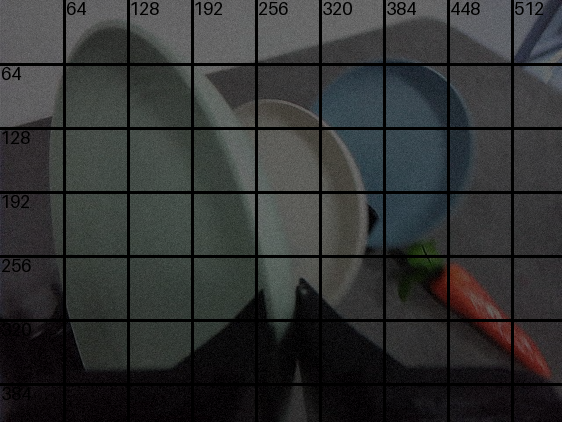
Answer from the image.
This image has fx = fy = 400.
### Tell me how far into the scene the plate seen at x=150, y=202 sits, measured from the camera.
18.4 cm

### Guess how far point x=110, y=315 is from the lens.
21.9 cm

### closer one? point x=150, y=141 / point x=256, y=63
point x=150, y=141

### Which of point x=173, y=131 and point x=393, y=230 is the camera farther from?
point x=393, y=230

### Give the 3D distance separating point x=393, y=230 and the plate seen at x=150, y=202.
30.2 cm

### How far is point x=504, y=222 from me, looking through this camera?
53.6 cm

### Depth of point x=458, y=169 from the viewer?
38.5 cm

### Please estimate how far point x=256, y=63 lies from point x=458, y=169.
43.8 cm

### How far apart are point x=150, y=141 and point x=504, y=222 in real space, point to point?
50.4 cm

